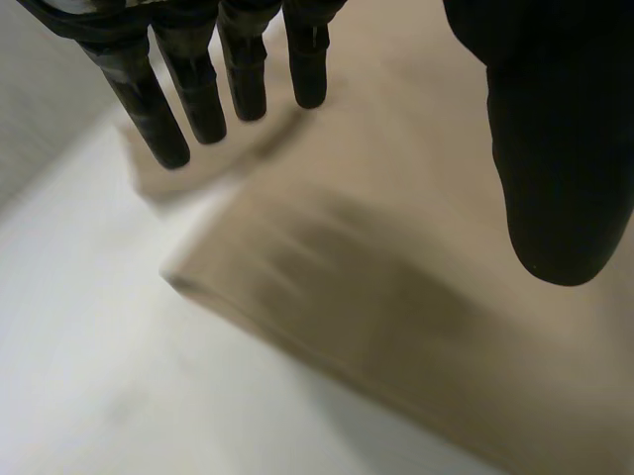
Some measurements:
What distance separates the surface at (206, 345) from the camera?
A: 100 cm B: 12 cm C: 24 cm D: 49 cm
C
depth from camera for the surface at (208, 317)
A: 181 cm B: 49 cm C: 94 cm D: 25 cm
D
Guess how far the surface at (143, 237) is from the lens.
A: 57 cm B: 35 cm C: 92 cm D: 148 cm
B
Can you tell how far the surface at (41, 302) is from the camera?
A: 7 cm B: 37 cm C: 21 cm D: 12 cm
B
